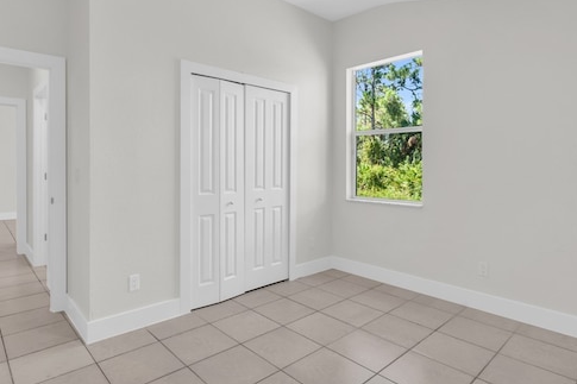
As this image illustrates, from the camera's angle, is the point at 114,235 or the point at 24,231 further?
the point at 24,231

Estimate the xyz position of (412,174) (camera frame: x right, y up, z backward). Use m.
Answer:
(1.29, 0.19, -3.80)

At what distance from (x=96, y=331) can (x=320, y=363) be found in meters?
1.60

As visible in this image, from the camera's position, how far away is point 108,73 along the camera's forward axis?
2557 mm

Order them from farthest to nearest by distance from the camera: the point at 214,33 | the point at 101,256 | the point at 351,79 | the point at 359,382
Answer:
1. the point at 351,79
2. the point at 214,33
3. the point at 101,256
4. the point at 359,382

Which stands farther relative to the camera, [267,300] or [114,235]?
[267,300]

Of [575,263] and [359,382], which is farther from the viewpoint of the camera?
[575,263]

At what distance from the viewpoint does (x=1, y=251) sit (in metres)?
5.09

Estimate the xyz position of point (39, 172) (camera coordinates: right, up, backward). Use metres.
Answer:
(-3.01, 0.23, -4.24)

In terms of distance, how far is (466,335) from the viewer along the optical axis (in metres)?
2.81

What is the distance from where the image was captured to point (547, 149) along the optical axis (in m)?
2.88

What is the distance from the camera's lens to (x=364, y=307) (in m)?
3.30

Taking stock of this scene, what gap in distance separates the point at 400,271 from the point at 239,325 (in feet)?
5.93

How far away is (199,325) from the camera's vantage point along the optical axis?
2.90m

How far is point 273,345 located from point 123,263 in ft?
4.17

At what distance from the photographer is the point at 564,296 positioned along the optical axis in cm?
290

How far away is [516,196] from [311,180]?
1995mm

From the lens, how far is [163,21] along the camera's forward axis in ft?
9.25

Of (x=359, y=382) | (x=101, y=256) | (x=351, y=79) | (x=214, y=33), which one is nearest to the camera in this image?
(x=359, y=382)

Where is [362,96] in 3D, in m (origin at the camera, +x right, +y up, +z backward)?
(0.86, 1.13, -4.21)

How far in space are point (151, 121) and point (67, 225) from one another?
1169mm

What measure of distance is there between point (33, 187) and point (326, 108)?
378 cm

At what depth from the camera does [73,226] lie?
290 cm
